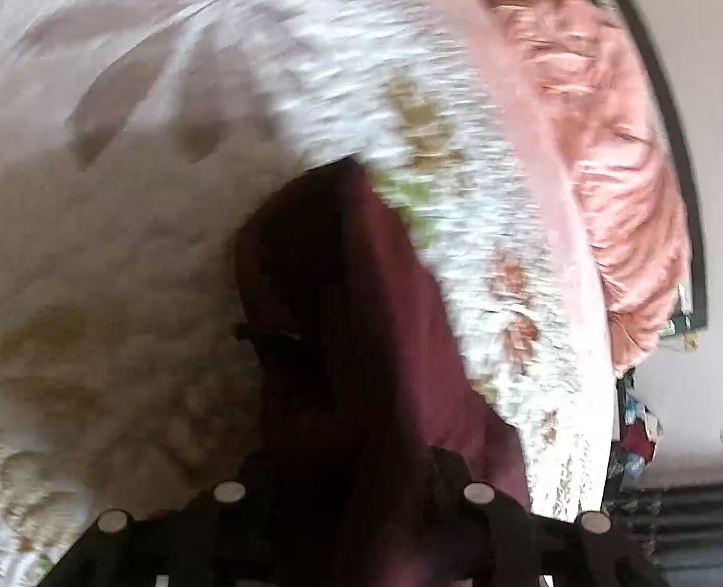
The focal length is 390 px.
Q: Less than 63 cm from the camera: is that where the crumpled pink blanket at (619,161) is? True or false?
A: False.
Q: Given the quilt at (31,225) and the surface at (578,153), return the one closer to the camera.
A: The quilt at (31,225).
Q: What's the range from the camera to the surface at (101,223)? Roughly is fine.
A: 12 cm.
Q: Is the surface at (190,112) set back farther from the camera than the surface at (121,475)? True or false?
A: True.
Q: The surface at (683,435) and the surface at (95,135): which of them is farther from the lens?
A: The surface at (683,435).
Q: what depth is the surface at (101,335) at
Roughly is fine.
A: 11 cm.
